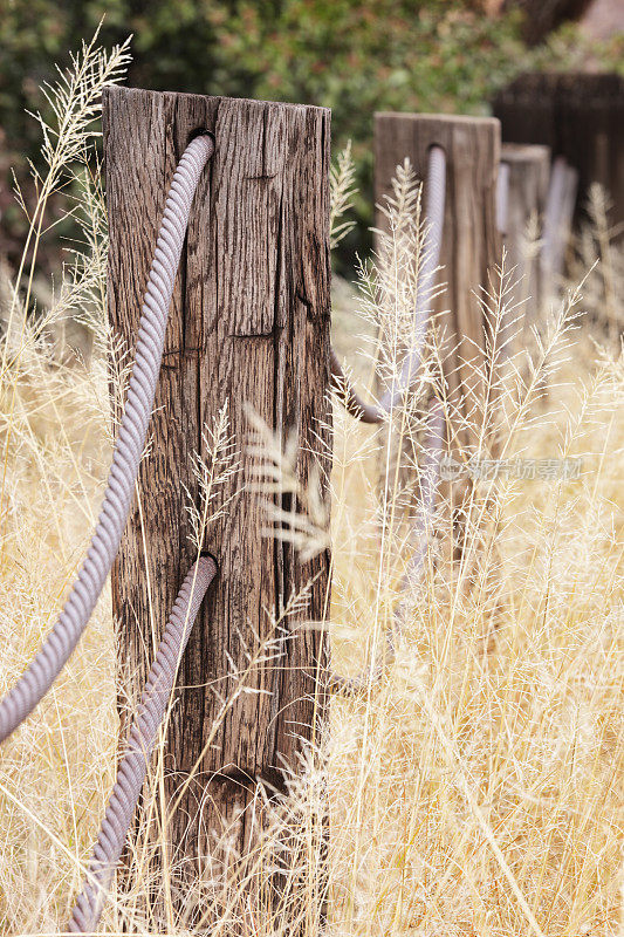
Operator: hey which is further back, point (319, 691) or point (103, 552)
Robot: point (319, 691)
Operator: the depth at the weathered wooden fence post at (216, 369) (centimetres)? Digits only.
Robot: 133
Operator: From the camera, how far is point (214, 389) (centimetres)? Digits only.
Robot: 133
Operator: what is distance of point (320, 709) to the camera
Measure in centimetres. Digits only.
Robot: 140
